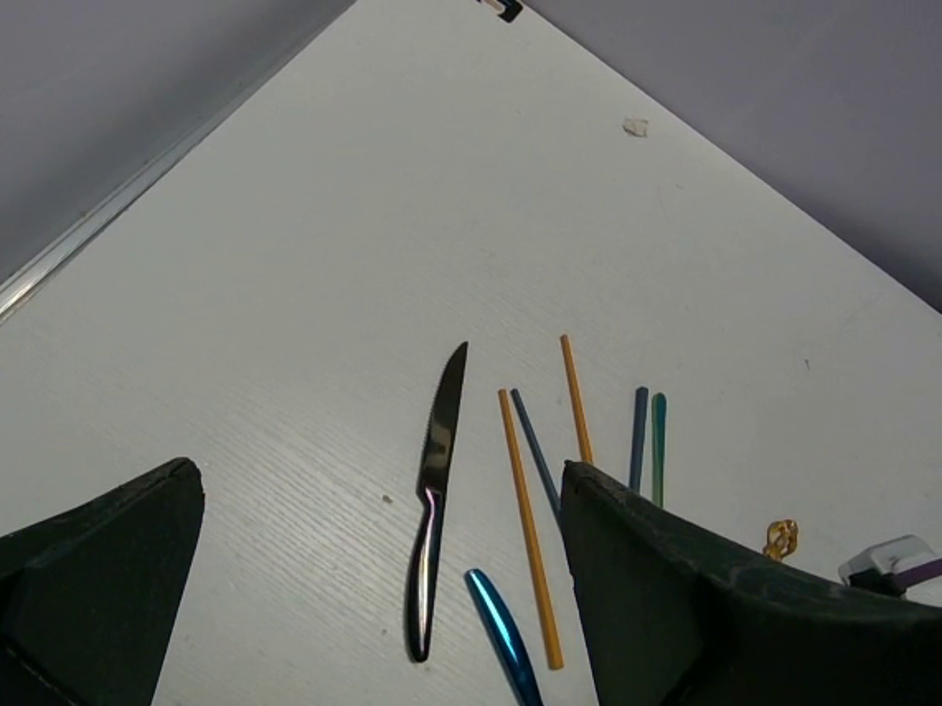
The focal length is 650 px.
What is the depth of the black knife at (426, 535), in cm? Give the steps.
Physical size ≈ 19.8 cm
Endpoints: (411, 658), (449, 360)
Size in pixels = √((449 - 411)² + (658 - 360)²) = 300 px
Distance from the camera = focal length × physical size / size in pixels = 650 × 19.8 / 300 = 42.9 cm
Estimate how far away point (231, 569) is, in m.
0.375
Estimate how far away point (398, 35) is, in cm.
55.7
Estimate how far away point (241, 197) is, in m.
0.461
